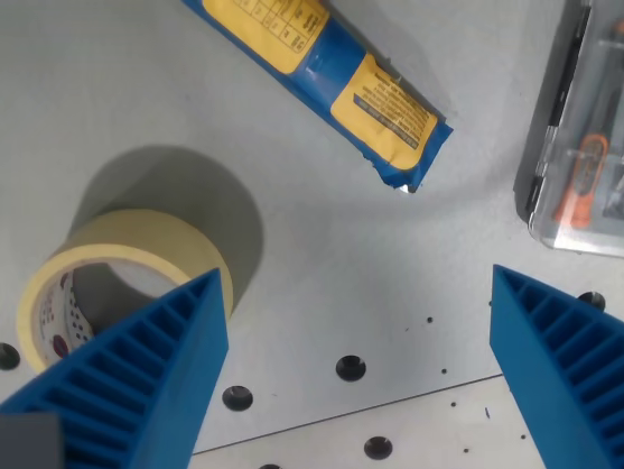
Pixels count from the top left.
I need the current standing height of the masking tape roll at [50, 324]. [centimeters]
5.2
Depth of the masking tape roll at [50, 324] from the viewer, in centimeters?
33.7
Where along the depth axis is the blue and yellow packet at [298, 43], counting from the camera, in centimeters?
29.2
